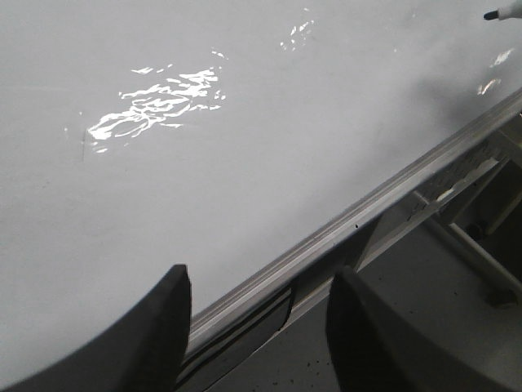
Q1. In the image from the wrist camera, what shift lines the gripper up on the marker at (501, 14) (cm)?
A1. 14.3 cm right and 7.9 cm up.

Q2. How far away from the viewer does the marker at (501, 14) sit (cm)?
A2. 23.7 cm.

